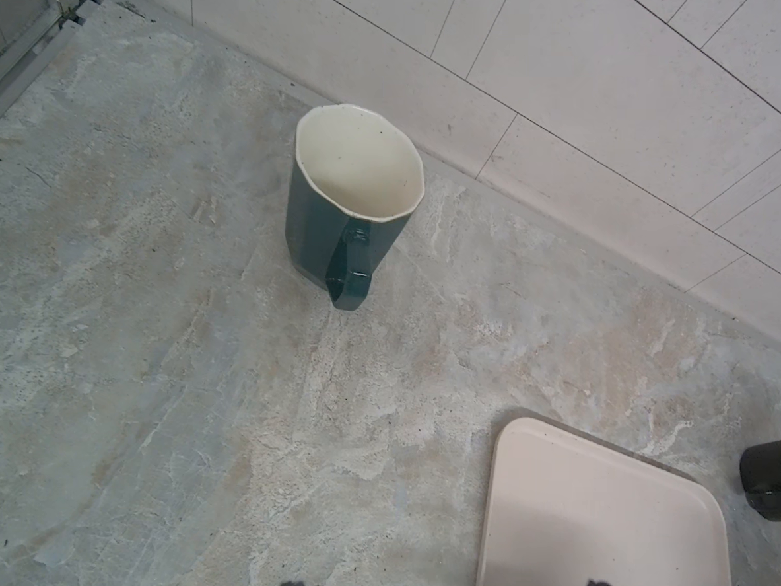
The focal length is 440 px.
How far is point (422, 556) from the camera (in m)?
0.325
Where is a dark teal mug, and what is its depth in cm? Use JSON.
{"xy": [358, 186], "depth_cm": 34.1}
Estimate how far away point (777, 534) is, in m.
0.499
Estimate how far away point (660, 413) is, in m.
0.483
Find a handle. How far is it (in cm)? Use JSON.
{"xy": [780, 500], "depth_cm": 44.4}
